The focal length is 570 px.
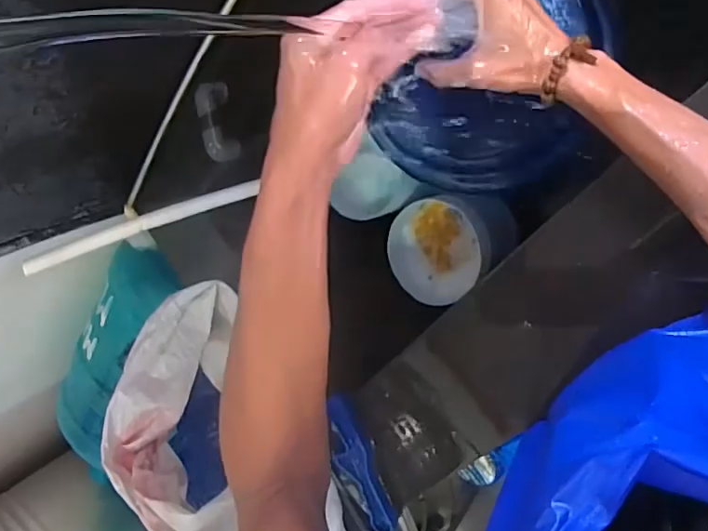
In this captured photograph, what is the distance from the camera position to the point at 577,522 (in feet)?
0.713

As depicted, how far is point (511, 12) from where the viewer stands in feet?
1.225

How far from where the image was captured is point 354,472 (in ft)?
2.247

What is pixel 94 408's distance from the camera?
2.868ft

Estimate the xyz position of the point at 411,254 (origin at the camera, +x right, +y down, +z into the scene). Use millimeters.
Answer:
(88, -17, 869)

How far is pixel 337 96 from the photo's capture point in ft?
1.061

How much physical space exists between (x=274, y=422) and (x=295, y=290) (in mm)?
87

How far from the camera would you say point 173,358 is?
68.3 centimetres

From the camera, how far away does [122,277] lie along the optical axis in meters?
0.872

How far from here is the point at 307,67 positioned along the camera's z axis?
0.328 m

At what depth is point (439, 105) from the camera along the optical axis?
429 millimetres

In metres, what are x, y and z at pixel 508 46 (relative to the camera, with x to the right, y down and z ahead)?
(0.104, -0.161, 0.385)

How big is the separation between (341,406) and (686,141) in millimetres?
493

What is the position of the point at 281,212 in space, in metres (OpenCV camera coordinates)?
(-0.045, -0.032, 0.348)
